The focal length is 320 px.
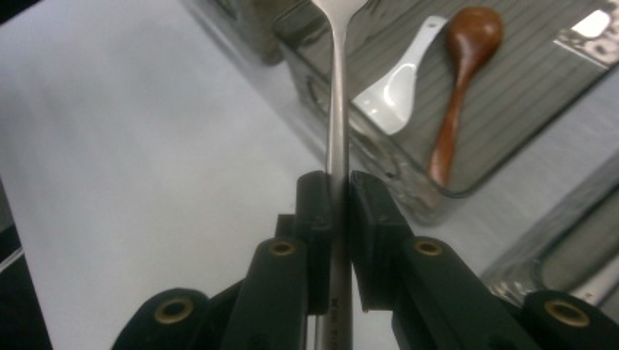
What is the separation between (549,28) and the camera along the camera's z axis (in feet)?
0.81

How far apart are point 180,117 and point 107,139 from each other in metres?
0.07

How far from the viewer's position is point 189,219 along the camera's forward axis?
246mm

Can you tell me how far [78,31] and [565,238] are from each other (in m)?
0.48

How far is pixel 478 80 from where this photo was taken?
24.3cm

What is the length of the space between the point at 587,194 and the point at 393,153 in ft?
0.48

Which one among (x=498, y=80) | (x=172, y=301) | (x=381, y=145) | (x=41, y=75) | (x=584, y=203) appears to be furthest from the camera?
(x=41, y=75)

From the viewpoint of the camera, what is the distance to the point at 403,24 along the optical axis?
0.27m

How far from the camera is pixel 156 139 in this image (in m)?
0.28

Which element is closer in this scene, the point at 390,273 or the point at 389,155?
the point at 390,273

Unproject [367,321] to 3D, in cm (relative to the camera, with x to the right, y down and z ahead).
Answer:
(3.7, 9.3, 20.0)

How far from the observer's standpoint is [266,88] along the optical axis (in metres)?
0.28

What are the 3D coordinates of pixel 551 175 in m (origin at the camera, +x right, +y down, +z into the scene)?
(0.162, 0.000, 0.211)

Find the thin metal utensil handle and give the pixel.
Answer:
(336, 94)

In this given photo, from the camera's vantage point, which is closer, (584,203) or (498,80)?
(584,203)

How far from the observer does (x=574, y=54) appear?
0.24 m

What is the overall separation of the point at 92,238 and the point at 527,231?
12.62 inches

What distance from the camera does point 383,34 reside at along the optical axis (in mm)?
273
